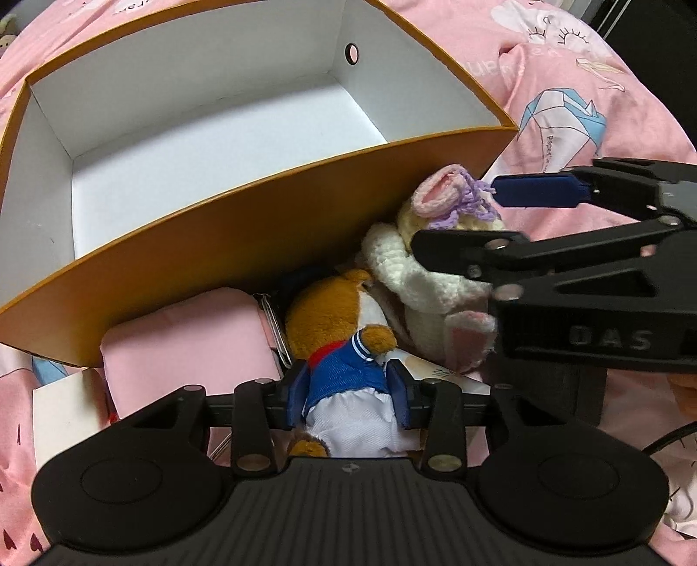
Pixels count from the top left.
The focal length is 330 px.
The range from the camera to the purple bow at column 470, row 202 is 142 millimeters.
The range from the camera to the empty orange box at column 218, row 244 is 127 millimeters.
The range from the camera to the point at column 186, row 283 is 138 millimeters.
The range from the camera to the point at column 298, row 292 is 176 millimeters.
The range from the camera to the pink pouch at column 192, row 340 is 137 millimeters.
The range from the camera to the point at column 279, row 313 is 172 millimeters.
